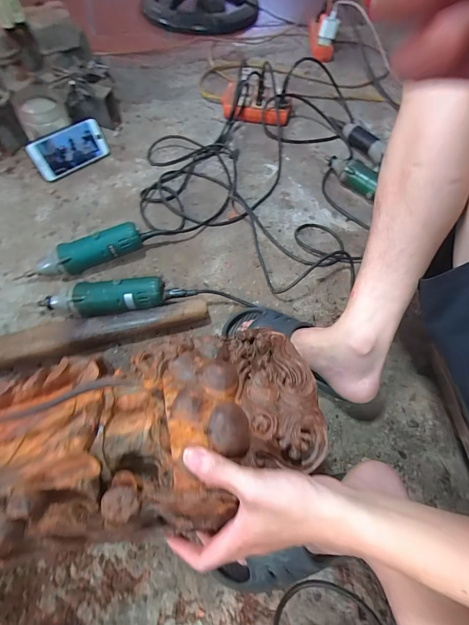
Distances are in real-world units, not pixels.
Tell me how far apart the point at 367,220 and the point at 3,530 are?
0.744m

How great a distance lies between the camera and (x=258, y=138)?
2.634 ft

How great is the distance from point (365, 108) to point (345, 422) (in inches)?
34.32

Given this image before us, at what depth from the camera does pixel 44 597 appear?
0.367 m

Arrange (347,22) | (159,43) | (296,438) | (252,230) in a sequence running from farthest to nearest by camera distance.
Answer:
(159,43) → (347,22) → (252,230) → (296,438)

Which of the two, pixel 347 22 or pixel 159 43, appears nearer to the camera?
pixel 347 22

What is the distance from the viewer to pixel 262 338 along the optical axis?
35.9 cm

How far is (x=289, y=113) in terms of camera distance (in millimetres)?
814

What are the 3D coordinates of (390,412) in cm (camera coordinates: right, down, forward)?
(24.6, 15.7, 48.5)

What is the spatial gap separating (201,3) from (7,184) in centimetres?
119.8

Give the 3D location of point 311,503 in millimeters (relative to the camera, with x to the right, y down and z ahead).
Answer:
(59, 147, 237)

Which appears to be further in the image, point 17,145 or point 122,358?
point 17,145

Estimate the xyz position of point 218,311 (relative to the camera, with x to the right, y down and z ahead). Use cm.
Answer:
(-2.9, -0.1, 56.3)

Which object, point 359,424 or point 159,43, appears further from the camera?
point 159,43

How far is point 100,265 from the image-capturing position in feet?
1.913

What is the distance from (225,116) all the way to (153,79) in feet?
0.860

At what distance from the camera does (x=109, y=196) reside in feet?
2.213

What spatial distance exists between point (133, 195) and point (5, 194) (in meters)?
0.280

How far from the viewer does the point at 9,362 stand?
1.547ft

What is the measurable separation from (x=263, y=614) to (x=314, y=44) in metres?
1.347

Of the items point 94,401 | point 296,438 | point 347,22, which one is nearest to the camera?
point 296,438

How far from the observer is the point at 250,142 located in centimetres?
79.2

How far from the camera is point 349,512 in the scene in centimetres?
23.2
